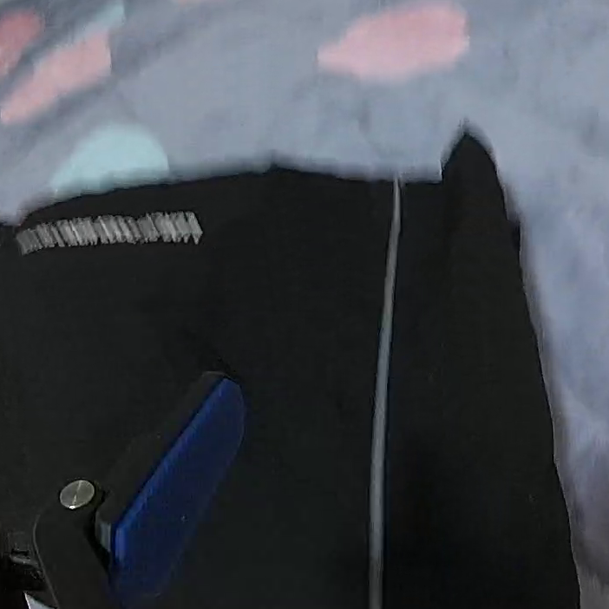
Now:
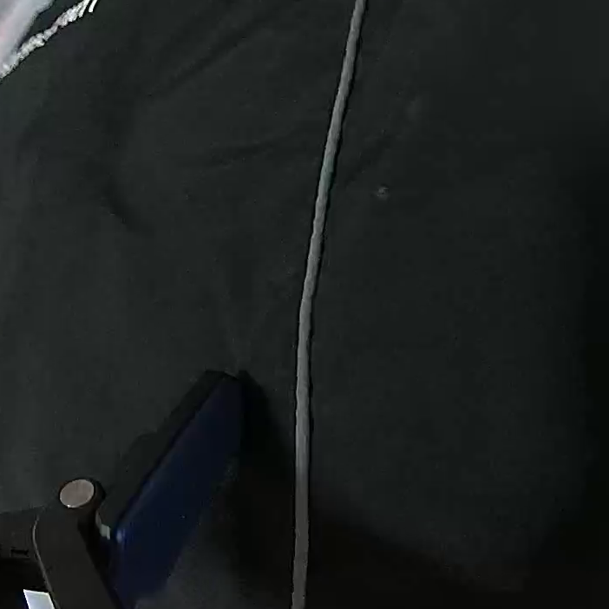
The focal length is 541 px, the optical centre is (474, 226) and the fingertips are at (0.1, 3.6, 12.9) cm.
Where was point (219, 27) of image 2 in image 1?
[287, 288]
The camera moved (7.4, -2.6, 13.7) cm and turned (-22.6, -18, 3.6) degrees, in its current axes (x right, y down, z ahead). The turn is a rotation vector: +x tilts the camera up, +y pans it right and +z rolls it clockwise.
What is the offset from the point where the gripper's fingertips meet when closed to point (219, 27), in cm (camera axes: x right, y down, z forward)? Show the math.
Same point in image 1: (287, 288)
Lens distortion: too large to triangulate
Depth by eye ≈ 14.6 cm
Right of the camera ≈ -7.9 cm
Down from the camera ≈ -6.2 cm
Offset = (right, down, depth) − fingertips = (-7.9, -6.2, 14.6) − (0.1, 3.6, 12.9) = (-8.0, -9.8, 1.7) cm
Between the fingers? no
